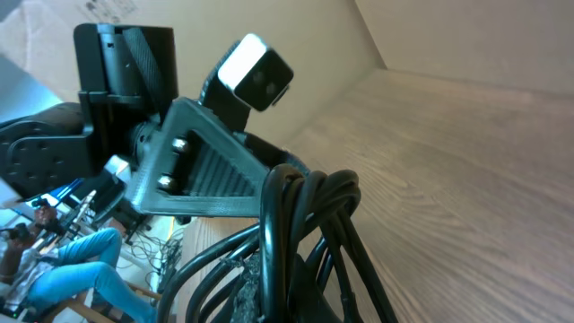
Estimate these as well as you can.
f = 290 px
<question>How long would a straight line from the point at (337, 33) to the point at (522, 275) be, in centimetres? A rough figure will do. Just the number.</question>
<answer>75</answer>
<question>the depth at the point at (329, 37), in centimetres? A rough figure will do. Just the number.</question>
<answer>86</answer>
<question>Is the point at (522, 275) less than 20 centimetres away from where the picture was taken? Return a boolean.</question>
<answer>False</answer>
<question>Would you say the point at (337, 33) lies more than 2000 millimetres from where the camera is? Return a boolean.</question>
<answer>False</answer>
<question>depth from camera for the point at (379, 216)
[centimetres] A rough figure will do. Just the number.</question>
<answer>49</answer>
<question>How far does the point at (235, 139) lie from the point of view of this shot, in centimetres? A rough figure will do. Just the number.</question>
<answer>14</answer>
